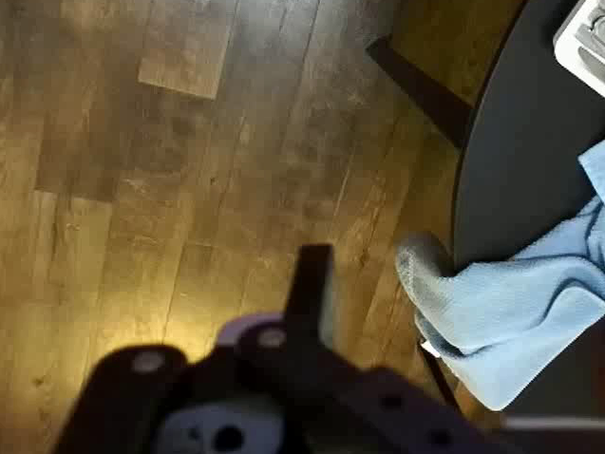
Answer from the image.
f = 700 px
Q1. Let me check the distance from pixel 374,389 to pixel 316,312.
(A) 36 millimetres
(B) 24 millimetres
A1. A

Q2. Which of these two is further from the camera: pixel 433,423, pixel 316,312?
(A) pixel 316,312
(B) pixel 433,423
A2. A

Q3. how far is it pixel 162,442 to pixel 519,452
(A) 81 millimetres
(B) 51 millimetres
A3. B

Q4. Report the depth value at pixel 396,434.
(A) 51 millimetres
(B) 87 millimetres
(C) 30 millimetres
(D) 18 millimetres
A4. B

